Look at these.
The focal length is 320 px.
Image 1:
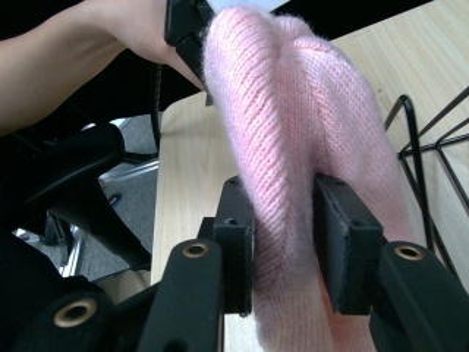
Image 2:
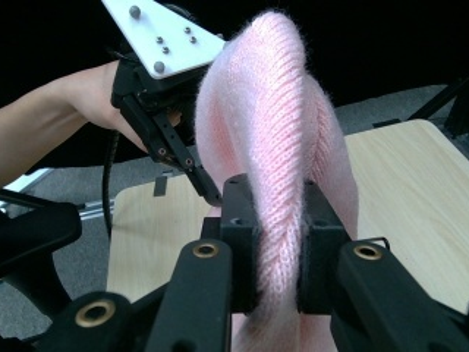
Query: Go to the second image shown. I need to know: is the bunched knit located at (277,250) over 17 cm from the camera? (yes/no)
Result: no
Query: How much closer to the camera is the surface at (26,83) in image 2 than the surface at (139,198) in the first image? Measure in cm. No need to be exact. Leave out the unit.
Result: 28
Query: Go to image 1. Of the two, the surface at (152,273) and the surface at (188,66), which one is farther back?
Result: surface at (152,273)
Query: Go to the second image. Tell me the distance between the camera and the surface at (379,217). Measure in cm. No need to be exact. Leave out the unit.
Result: 47
